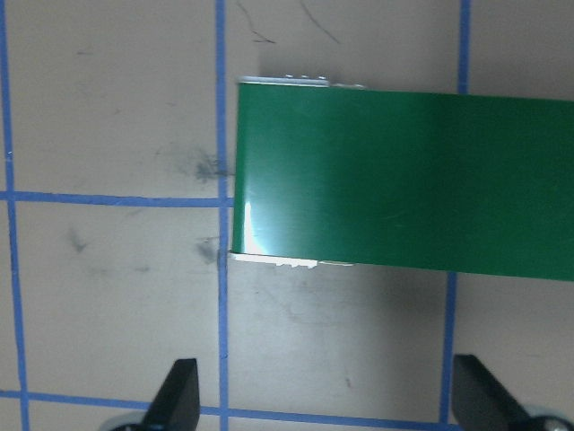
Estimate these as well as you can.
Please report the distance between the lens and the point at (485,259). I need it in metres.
0.360 meters
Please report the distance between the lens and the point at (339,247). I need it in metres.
0.367 meters
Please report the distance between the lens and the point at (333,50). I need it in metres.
0.415 meters
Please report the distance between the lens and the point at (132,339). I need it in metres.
0.468 meters
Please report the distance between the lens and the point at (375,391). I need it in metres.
0.451 meters
